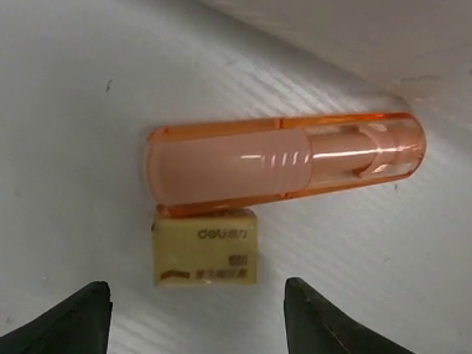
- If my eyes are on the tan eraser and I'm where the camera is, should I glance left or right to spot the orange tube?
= right
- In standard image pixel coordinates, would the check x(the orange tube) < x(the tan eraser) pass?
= no
